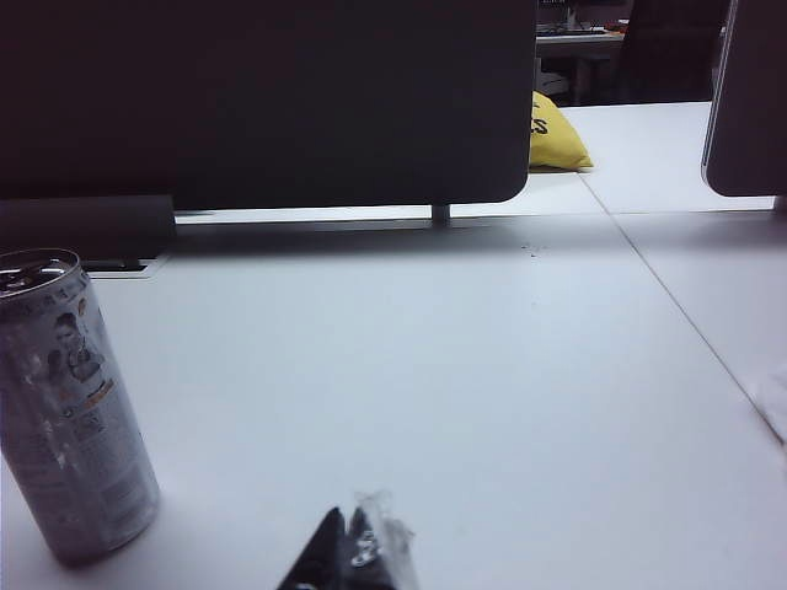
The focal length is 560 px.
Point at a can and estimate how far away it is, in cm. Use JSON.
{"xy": [68, 405], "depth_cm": 24.4}
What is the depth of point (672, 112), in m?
1.207
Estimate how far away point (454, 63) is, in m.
0.575
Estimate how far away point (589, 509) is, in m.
0.292
